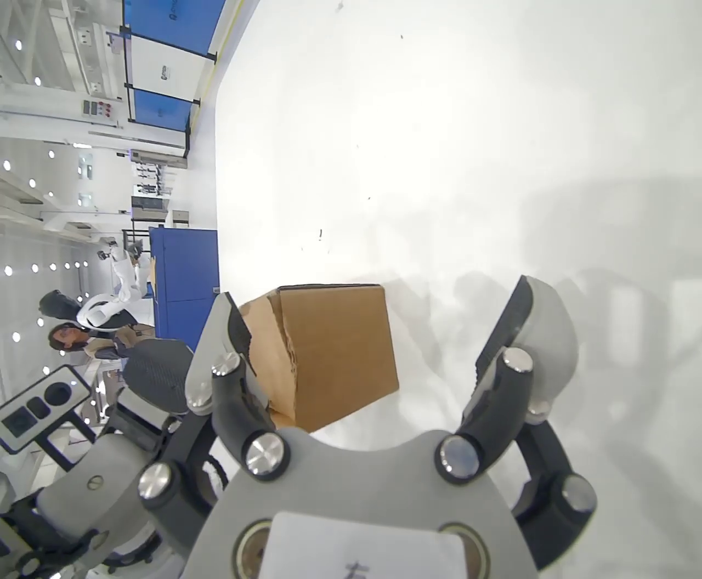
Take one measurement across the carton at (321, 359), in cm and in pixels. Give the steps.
Physical span ≈ 8.0 cm
Opposite edges: (310, 284), (331, 423)
Span in the image = √((331 - 310)² + (423 - 284)²) = 141 px
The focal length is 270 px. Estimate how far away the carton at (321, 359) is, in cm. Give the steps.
Distance = focal length × physical span / span in the image = 270 × 8.0 / 141 = 15.3 cm
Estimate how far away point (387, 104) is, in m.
0.189
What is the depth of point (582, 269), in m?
0.109
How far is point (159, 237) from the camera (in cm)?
108.6
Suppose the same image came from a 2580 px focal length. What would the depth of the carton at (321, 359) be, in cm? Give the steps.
Distance = focal length × physical span / span in the image = 2580 × 8.0 / 141 = 146.4 cm
